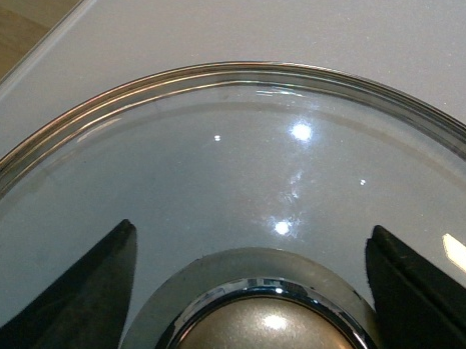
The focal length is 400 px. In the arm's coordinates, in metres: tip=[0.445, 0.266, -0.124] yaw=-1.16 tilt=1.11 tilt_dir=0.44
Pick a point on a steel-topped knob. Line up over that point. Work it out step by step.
Steel-topped knob: at (265, 346)
Going straight down, the gripper lands at: (241, 285)
Offset right in the image ~ 0.001 m
Offset up in the image ~ -0.028 m
Image right, in the arm's axes = (cos(yaw), sin(yaw)) = (cos(-1.16), sin(-1.16)) = (0.399, -0.917)
Image up, in the arm's axes = (-sin(yaw), cos(yaw)) = (0.917, 0.399)
Move = offset right * image right + offset up * image up = 0.001 * (0.399, -0.917) + (-0.028) * (0.917, 0.399) = (-0.025, -0.012) m
Goal = tip + move = (0.445, 0.266) + (-0.025, -0.012) = (0.420, 0.254) m
Length of the move = sqrt((-0.025)**2 + (-0.012)**2) = 0.028 m
Already lined up (within 0.02 m)? 0.028 >= 0.02, so no
